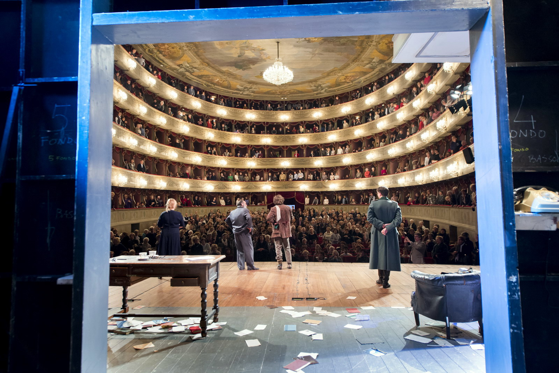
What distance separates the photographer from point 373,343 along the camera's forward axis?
361 centimetres

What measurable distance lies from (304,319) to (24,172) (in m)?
3.55

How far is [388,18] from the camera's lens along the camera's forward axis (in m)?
2.26

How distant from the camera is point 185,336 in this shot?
3.87 metres

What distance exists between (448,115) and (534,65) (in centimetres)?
1044

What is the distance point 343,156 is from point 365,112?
9.90ft

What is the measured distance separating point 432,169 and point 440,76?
11.8ft

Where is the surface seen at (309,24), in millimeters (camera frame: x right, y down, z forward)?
(215, -1177, 2387)

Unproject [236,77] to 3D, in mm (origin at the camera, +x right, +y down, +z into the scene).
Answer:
(-2570, -6545, 19656)

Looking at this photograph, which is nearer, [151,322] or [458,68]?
[151,322]

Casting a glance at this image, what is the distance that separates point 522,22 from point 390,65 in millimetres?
16922

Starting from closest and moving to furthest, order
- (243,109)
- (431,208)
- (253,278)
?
1. (253,278)
2. (431,208)
3. (243,109)

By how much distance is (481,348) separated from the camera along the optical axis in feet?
11.1

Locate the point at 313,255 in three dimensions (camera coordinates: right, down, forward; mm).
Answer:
(1074, 2193, 10430)

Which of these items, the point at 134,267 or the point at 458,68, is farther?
the point at 458,68

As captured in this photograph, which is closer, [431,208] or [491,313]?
[491,313]

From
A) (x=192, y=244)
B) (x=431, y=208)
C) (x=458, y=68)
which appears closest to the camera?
(x=192, y=244)

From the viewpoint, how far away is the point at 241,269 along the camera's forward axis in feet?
25.5

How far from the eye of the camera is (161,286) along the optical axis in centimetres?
641

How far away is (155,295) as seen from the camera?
5715mm

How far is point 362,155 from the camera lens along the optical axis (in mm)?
19906

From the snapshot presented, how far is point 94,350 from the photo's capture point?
2.25m

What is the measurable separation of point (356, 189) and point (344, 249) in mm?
10787
